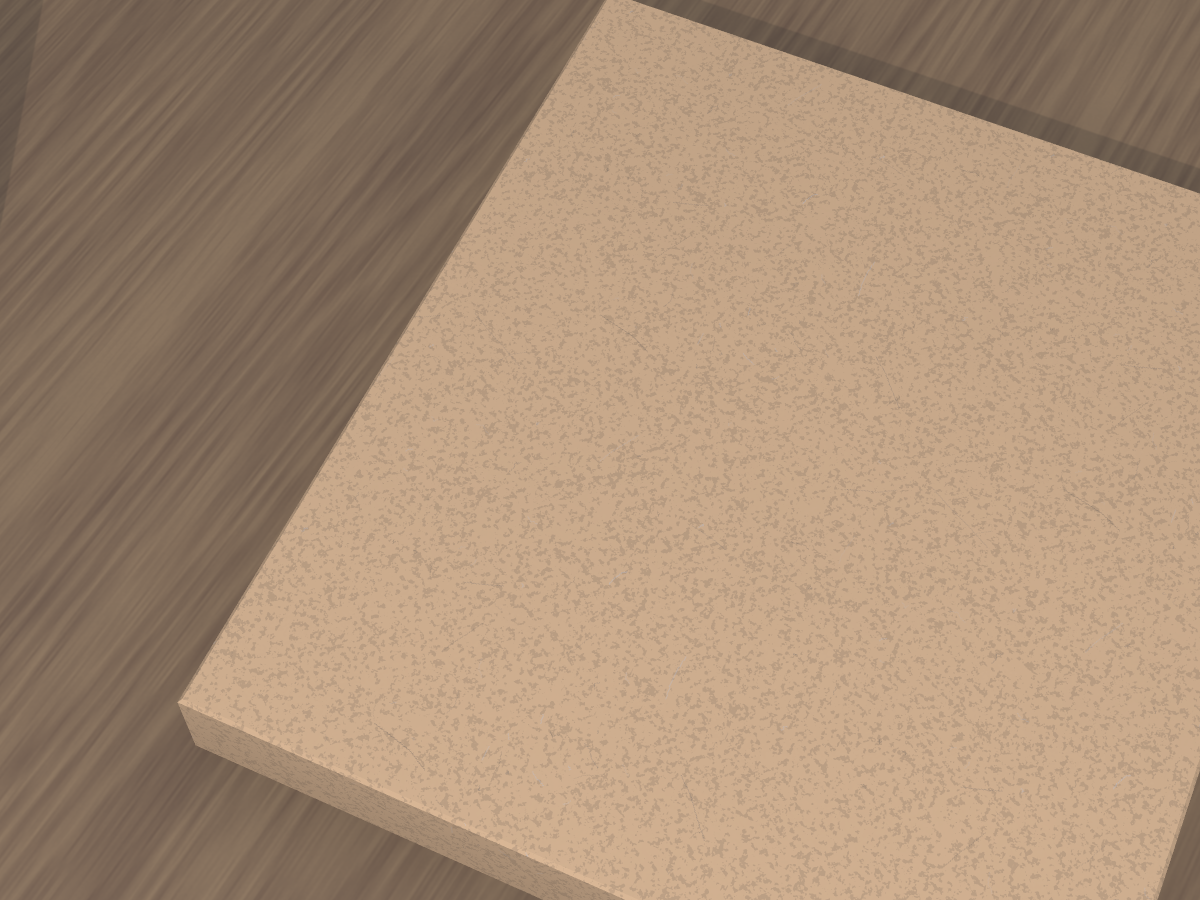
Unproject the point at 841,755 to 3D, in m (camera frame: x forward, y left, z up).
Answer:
(0.404, -0.047, -0.059)

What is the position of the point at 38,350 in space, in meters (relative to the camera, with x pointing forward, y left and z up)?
(0.481, 0.130, 0.023)

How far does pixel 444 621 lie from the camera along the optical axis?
0.419 m

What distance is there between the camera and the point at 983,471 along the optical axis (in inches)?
17.22

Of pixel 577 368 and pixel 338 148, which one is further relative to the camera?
pixel 338 148

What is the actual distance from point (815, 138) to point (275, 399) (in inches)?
5.46

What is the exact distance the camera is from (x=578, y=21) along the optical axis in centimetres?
53.3

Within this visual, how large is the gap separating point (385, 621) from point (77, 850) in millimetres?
77

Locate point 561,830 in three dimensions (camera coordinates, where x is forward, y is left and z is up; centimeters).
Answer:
(39.6, 0.7, -7.3)

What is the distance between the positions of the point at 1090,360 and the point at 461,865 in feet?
0.567

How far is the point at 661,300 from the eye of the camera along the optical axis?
460 mm

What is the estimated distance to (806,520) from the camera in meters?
0.431

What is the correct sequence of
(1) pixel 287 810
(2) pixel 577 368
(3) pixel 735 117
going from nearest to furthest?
(1) pixel 287 810 → (2) pixel 577 368 → (3) pixel 735 117

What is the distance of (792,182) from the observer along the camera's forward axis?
1.564 ft

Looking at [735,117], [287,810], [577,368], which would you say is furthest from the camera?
[735,117]

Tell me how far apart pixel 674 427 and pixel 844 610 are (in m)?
0.055

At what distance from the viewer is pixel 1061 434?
44.2 cm

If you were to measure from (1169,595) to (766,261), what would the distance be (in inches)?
4.52

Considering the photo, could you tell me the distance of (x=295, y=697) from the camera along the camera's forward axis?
0.411m

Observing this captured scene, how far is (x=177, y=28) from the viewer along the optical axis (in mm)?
531

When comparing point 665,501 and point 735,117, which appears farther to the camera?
point 735,117

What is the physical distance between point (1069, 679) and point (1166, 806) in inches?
1.22
